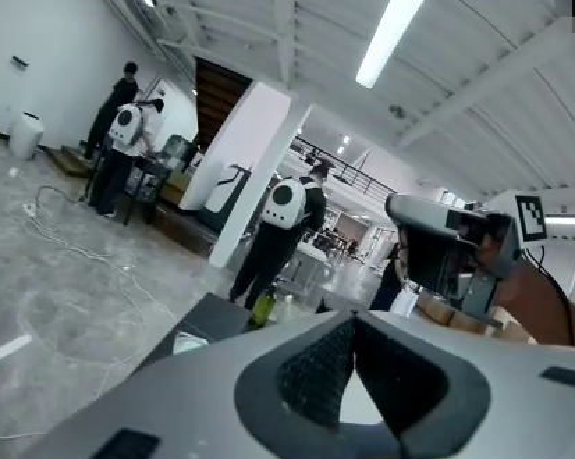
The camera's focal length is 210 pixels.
Q: Let me know the depth of the surface at x=366, y=27. A rough figure will do.
A: I'd estimate 4 ft.
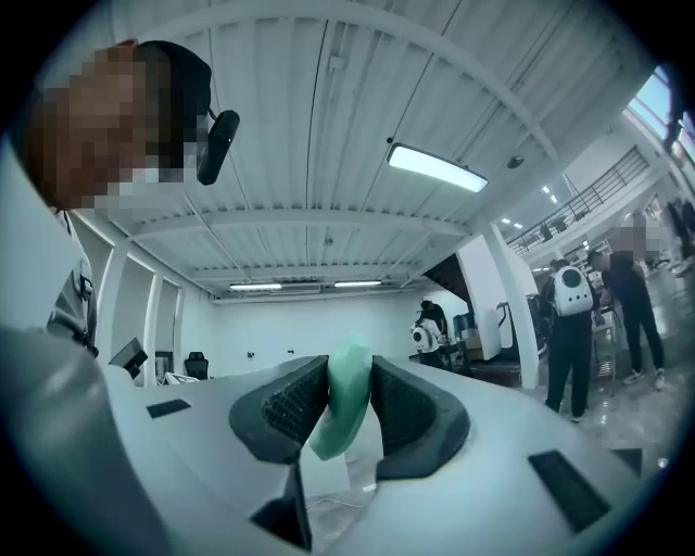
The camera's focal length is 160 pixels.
Q: Let me know the depth of the surface at x=287, y=255. A rough figure will do.
A: I'd estimate 10 ft.
